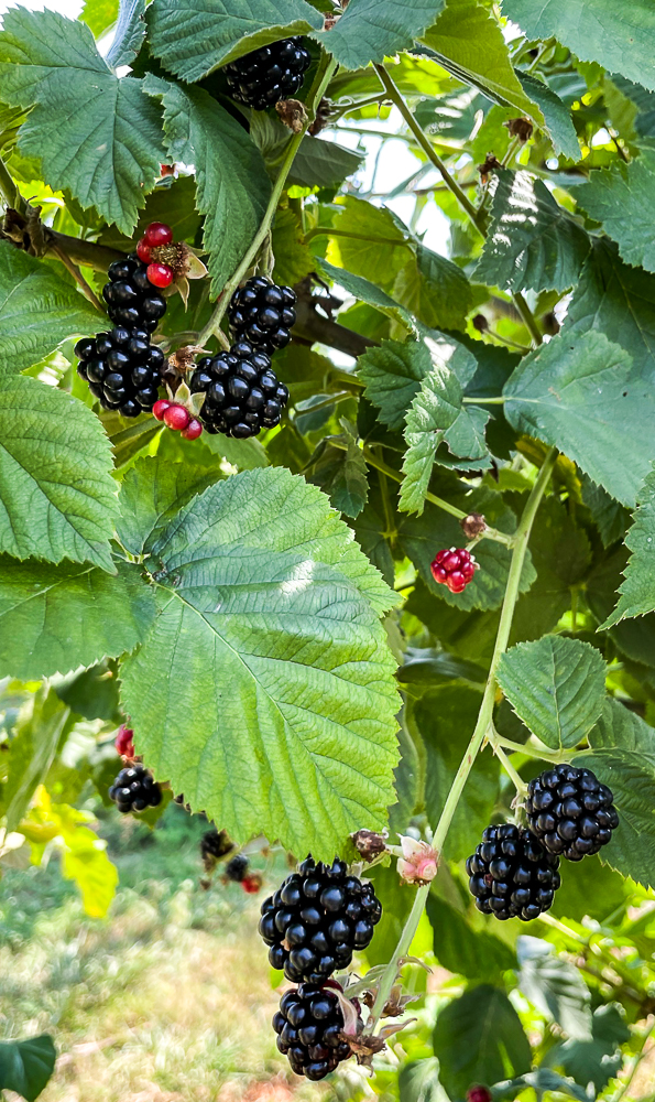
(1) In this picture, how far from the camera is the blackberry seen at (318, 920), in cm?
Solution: 23.0
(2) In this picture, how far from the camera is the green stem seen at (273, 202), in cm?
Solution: 26.1
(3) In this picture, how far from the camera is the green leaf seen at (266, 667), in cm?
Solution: 22.9
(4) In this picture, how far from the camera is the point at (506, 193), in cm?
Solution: 32.1
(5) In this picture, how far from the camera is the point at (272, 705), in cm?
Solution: 22.6
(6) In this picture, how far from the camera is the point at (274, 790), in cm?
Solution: 22.4
